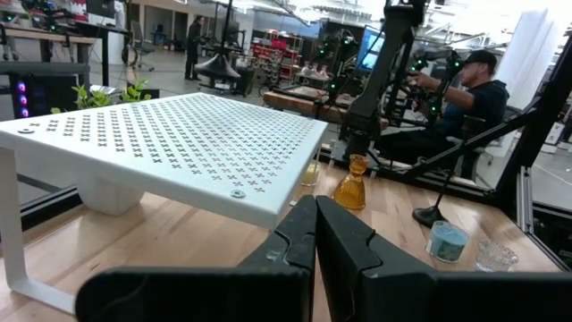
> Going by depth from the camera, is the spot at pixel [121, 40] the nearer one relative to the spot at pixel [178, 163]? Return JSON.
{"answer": false}
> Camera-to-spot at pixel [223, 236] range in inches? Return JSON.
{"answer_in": 15.6}
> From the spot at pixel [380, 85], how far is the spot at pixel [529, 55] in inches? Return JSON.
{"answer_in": 134.4}
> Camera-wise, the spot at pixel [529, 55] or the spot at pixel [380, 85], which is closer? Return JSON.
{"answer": "spot at pixel [380, 85]"}
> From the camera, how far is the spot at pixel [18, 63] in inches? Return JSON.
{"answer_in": 91.2}
